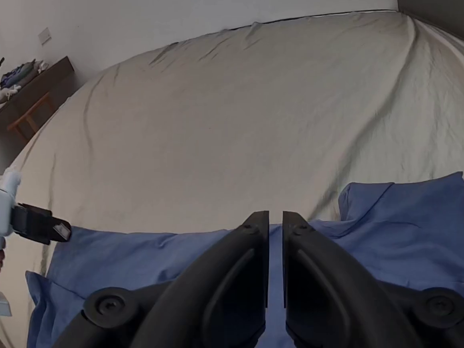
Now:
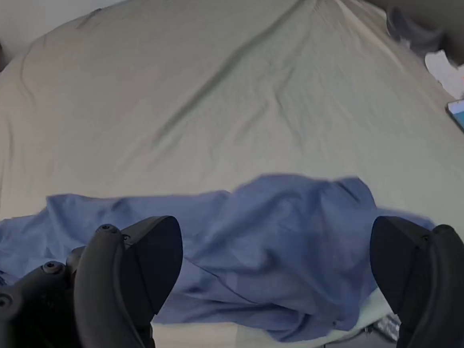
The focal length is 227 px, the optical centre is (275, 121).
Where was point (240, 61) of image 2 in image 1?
[360, 156]
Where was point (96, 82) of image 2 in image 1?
[163, 152]
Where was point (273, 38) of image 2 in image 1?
[397, 113]
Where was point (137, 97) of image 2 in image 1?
[214, 198]
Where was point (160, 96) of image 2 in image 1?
[247, 207]
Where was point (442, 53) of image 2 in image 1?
out of view
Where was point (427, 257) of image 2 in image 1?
on the gripper
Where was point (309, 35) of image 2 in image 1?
[439, 109]
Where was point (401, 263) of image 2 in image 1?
on the gripper
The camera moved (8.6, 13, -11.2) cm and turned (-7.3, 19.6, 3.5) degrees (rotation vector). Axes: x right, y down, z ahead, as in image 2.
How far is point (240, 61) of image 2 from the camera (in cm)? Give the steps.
Same point in image 1: (360, 156)
Lens distortion: too large to triangulate
Depth: about 46.2 cm
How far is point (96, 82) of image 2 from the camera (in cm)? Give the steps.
Same point in image 1: (163, 152)
Lens distortion: too large to triangulate
Depth: about 44.1 cm
